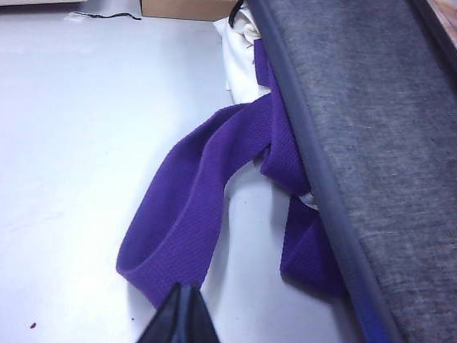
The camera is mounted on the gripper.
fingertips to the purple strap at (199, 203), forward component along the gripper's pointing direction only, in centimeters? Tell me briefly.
Close to 10.3 centimeters.
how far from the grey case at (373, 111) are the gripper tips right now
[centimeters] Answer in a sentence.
I'd put it at 15.7 centimeters.
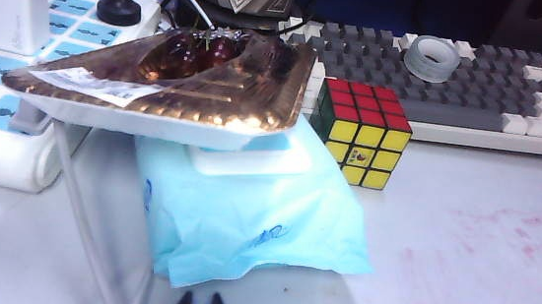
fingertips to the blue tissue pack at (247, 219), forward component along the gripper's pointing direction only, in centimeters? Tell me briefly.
Close to 10.9 centimeters.
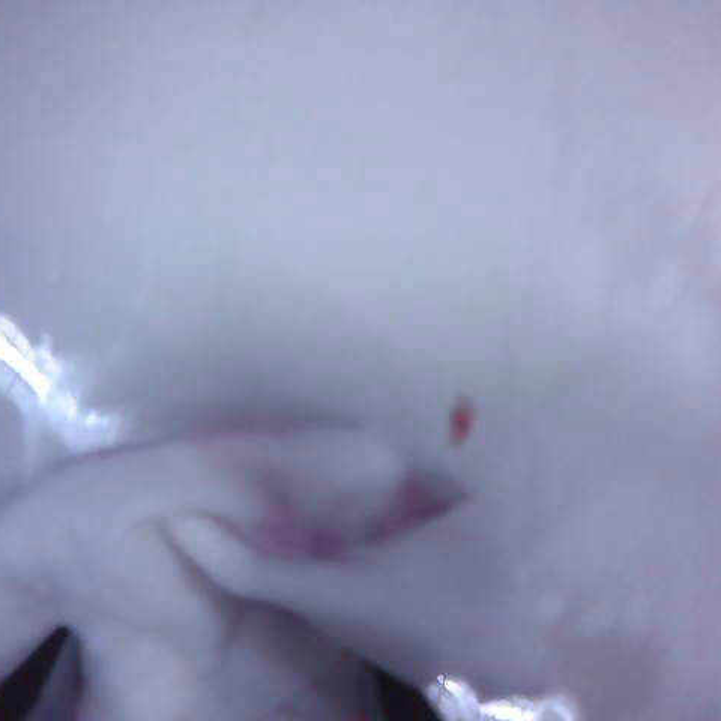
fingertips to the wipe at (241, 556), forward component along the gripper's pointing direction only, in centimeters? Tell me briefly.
Close to 0.5 centimeters.
